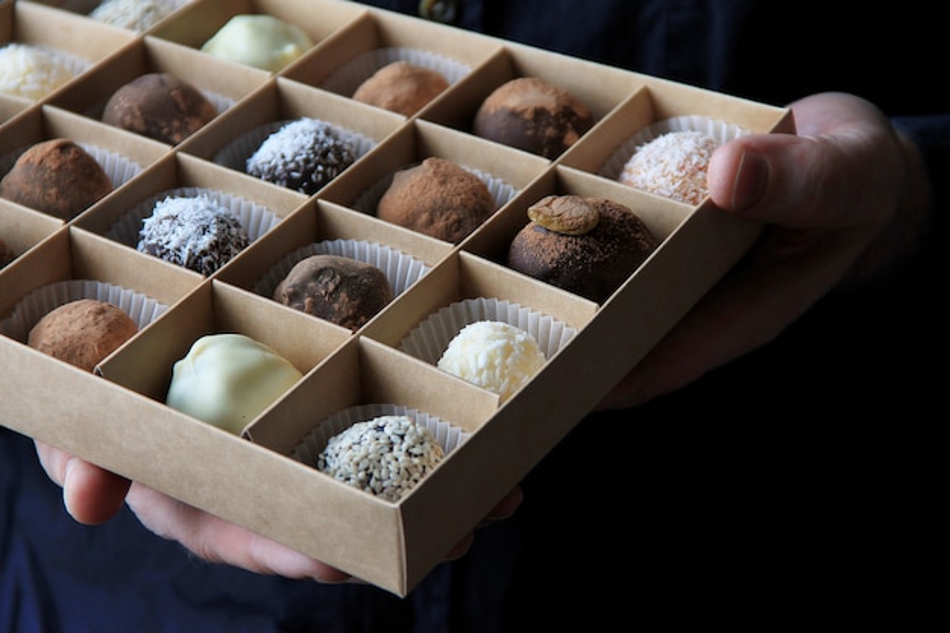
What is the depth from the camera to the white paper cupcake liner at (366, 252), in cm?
54.5
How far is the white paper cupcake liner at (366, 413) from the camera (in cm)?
49.8
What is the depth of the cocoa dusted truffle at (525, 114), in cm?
57.6
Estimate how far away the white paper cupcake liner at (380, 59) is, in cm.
62.0
